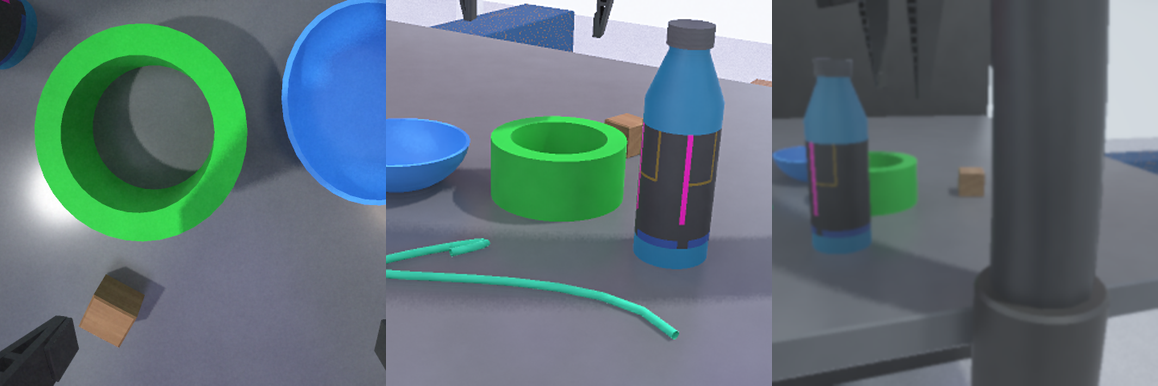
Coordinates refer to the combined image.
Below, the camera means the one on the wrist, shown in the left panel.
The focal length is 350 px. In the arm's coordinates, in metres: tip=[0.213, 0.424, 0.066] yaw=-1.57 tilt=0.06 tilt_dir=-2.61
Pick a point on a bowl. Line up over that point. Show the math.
Bowl: at (373, 101)
Spot straight below the gripper: (221, 223)
Offset right in the image ≈ 0.095 m
Offset up in the image ≈ 0.078 m
Image right, in the arm's axes = (cos(yaw), sin(yaw)) = (cos(-1.57), sin(-1.57)) = (0.001, -1.000)
Image up, in the arm's axes = (-sin(yaw), cos(yaw)) = (1.000, 0.001)
Move = offset right × image right + offset up × image up = 0.095 × (0.001, -1.000) + 0.078 × (1.000, 0.001) = (0.078, -0.095) m
Goal = tip + move = (0.213, 0.424) + (0.078, -0.095) = (0.291, 0.329) m
Length of the move = √(0.078² + (-0.095)²) = 0.123 m
Lined up already (within 0.02 m)? 0.123 ≥ 0.02, so no
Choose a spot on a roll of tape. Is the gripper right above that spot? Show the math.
Roll of tape: at (81, 158)
Spot straight below the gripper: (221, 223)
Offset right in the image ≈ -0.077 m
Offset up in the image ≈ 0.047 m
Image right, in the arm's axes = (cos(yaw), sin(yaw)) = (cos(-1.57), sin(-1.57)) = (0.001, -1.000)
Image up, in the arm's axes = (-sin(yaw), cos(yaw)) = (1.000, 0.001)
Move = offset right × image right + offset up × image up = -0.077 × (0.001, -1.000) + 0.047 × (1.000, 0.001) = (0.047, 0.077) m
Goal = tip + move = (0.213, 0.424) + (0.047, 0.077) = (0.260, 0.501) m
Length of the move = √(0.047² + 0.077²) = 0.090 m
Lined up (within 0.02 m)? 0.090 ≥ 0.02, so no
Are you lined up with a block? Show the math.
Block: at (112, 311)
Spot straight below the gripper: (221, 223)
Offset right in the image ≈ -0.068 m
Offset up in the image ≈ -0.048 m
Image right, in the arm's axes = (cos(yaw), sin(yaw)) = (cos(-1.57), sin(-1.57)) = (0.001, -1.000)
Image up, in the arm's axes = (-sin(yaw), cos(yaw)) = (1.000, 0.001)
Move = offset right × image right + offset up × image up = -0.068 × (0.001, -1.000) + (-0.048) × (1.000, 0.001) = (-0.048, 0.068) m
Goal = tip + move = (0.213, 0.424) + (-0.048, 0.068) = (0.165, 0.492) m
Length of the move = √((-0.048)² + 0.068²) = 0.083 m
Lined up (within 0.02 m)? 0.083 ≥ 0.02, so no
